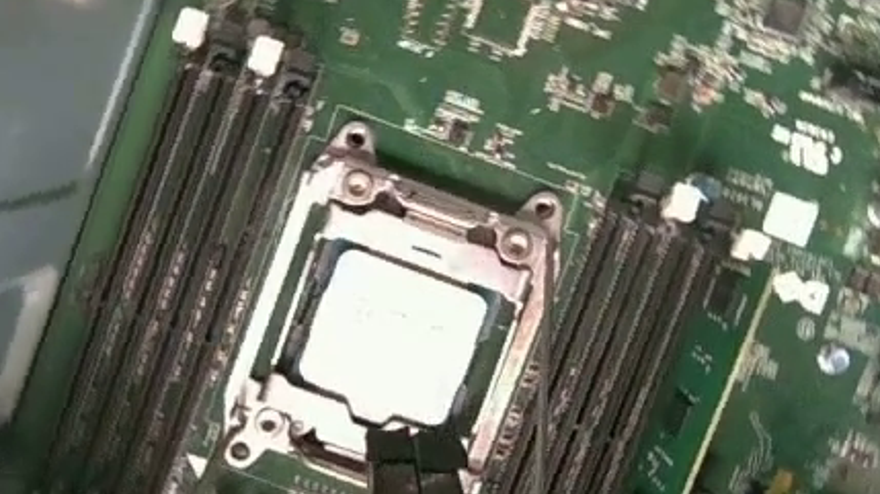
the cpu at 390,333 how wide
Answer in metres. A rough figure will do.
~0.05 m
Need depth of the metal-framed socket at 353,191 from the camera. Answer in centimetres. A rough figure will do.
~22 cm
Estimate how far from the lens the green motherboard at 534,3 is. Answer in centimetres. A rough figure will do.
~23 cm
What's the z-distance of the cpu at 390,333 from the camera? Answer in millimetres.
~222 mm
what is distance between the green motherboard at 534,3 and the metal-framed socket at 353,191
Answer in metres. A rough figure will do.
~0.07 m
